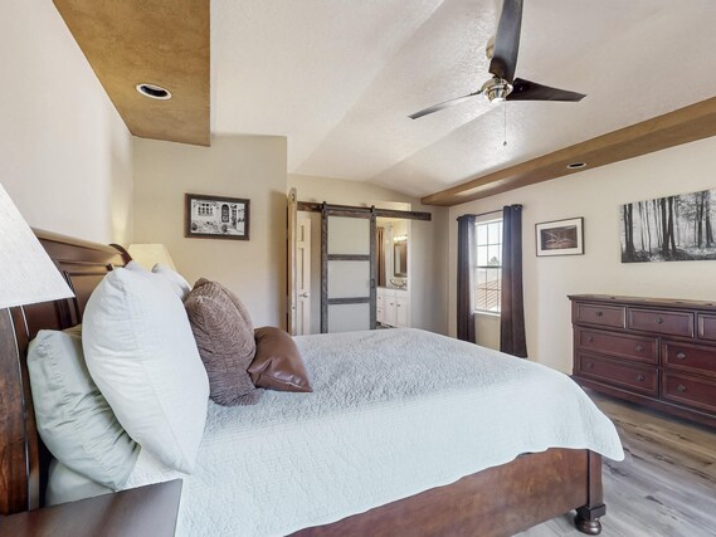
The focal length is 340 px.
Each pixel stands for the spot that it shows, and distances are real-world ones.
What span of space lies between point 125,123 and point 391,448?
121 inches

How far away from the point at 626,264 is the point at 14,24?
4.48 metres

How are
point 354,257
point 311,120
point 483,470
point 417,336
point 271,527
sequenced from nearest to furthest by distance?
point 271,527 → point 483,470 → point 417,336 → point 311,120 → point 354,257

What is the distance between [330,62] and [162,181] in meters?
1.86

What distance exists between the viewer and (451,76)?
2595 millimetres

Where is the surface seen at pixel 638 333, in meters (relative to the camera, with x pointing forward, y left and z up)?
(2.83, -2.42, -0.56)

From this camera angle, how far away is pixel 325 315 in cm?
519

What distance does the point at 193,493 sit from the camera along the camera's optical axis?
3.13 ft

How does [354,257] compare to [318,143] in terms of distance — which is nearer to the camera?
[318,143]

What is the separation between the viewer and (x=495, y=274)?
5035 mm

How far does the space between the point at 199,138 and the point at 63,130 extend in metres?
1.55

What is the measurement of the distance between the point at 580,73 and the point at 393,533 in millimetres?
3052

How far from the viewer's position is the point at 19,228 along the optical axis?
1.67 feet

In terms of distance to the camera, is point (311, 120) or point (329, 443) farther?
point (311, 120)

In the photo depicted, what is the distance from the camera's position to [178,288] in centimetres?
165

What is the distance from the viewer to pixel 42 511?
0.73 metres

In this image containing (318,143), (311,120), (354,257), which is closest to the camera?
(311,120)

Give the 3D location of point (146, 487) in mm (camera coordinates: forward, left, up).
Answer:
(849, 505, -526)

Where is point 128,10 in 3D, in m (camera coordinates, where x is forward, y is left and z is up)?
(1.57, 1.01, 1.14)

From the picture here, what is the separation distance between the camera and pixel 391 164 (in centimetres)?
456

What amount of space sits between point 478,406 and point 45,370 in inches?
53.8

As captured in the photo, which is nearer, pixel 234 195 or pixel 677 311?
pixel 677 311

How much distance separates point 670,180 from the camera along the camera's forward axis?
2960mm
